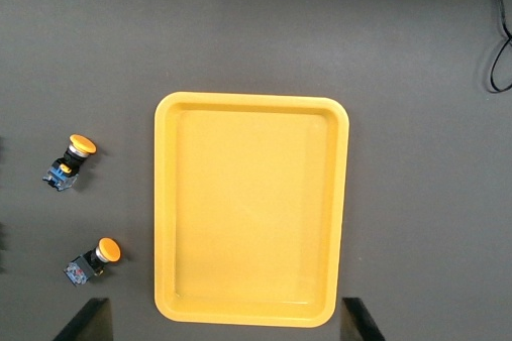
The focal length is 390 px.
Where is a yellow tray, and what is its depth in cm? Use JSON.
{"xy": [248, 175], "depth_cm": 56.5}
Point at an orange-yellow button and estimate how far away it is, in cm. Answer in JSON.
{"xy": [81, 142], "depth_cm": 54.7}
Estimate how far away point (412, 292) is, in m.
0.59
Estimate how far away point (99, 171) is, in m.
0.57
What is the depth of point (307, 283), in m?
0.59
